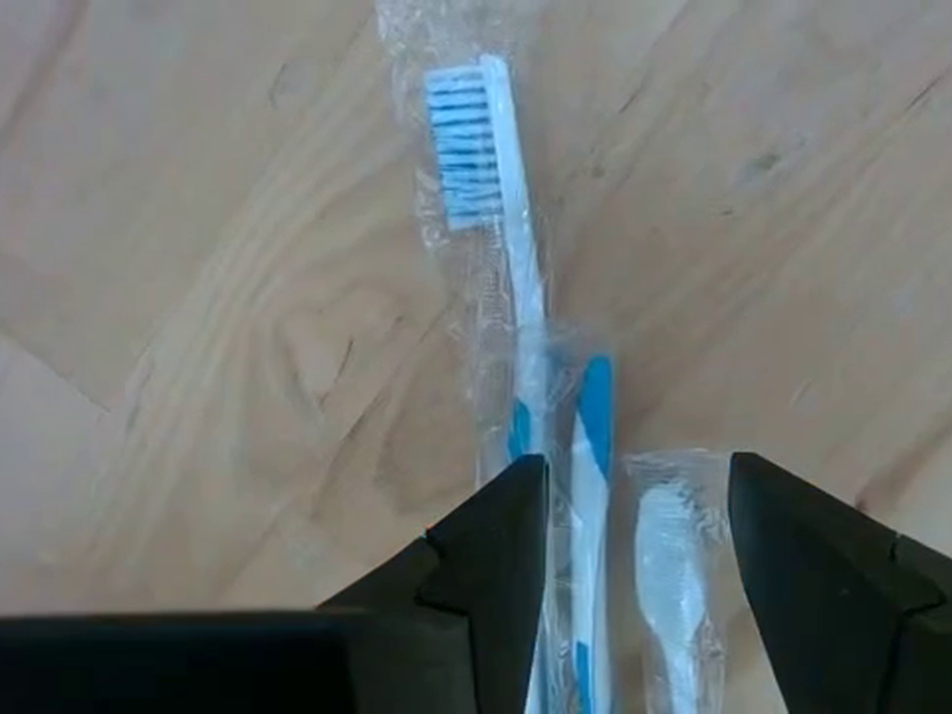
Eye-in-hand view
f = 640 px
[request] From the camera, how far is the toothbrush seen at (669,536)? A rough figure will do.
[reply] Somewhere near 14 cm.
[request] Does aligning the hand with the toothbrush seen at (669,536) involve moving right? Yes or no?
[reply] yes
